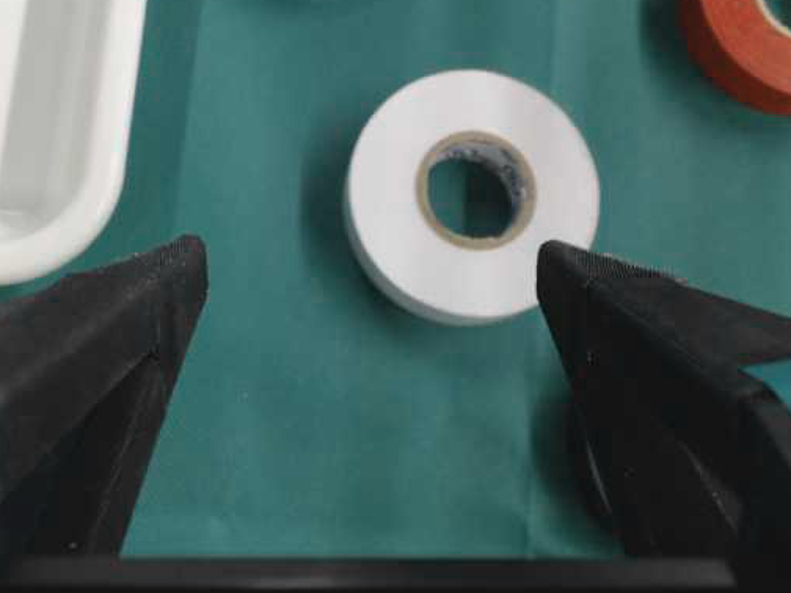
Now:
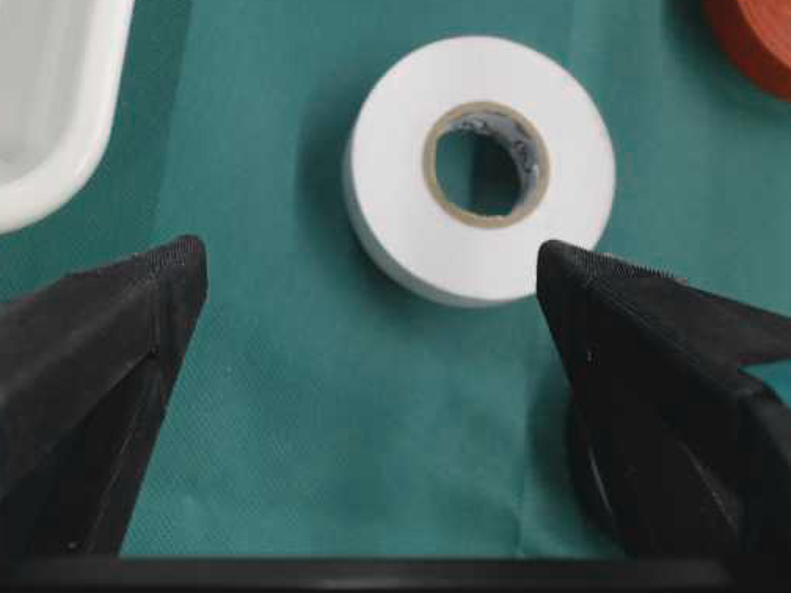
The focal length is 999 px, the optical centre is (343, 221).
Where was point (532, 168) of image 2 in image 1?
[521, 191]
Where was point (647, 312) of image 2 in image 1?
on the gripper
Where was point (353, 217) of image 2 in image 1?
[354, 246]
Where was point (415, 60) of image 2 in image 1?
[404, 96]
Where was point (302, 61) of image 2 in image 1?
[299, 103]
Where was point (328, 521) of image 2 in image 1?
[345, 534]
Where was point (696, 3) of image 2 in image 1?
[670, 25]
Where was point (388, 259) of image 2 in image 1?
[388, 284]
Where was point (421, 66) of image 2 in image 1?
[409, 101]
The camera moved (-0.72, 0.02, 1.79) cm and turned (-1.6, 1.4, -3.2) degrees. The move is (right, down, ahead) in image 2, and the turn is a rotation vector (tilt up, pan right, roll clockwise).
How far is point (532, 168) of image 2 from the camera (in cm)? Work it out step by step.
Match in image 1: (521, 191)
Lens distortion: small
Corrected for the turn = (521, 191) rotated by (1.6, -1.4, 3.2) degrees = (498, 173)
Shift in x = 498 - 532 = -34 px
Pixels from centre = 498 - 343 = 155 px
Depth = (focal length · move right - pixels from centre · move ahead) / shift = (999 · (-0.72) - 155 · 1.79) / (-34) = (-719.28 - 277.45) / (-34) = -996.73 / (-34) = 29.3 cm
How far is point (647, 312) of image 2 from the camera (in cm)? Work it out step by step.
Match in image 1: it moves with the camera, so can't triangulate
Estimated depth ≈ 11.8 cm
